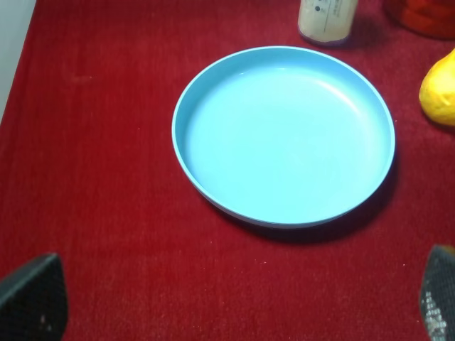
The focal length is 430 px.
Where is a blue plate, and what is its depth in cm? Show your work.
Pixel: (283, 135)
Edges: (172, 137), (394, 137)
Size in the image = 394 − 172 = 222 px
Actual size ≈ 20.6 cm
Depth = focal length × actual size / size in the image = 430 × 20.6 / 222 = 39.9 cm
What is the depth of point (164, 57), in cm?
51.1
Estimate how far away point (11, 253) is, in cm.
38.4
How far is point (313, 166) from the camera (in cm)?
42.0
